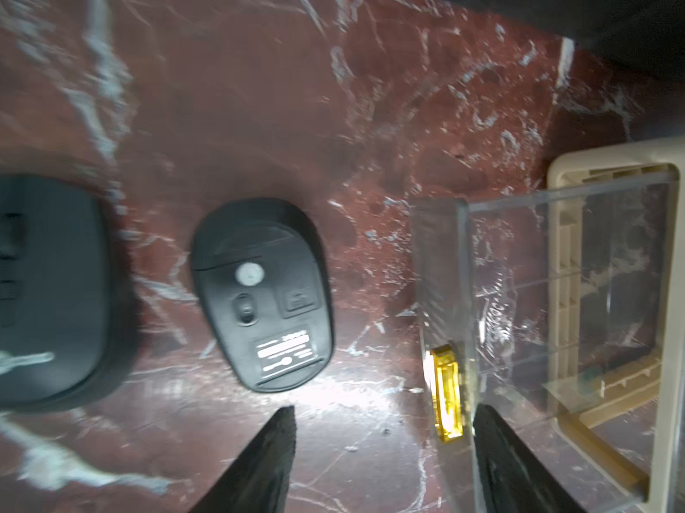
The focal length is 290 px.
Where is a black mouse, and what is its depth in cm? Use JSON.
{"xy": [257, 257], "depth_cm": 13.0}
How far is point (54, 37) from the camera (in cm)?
12.3
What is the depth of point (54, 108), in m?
0.126
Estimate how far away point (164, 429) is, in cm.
16.0
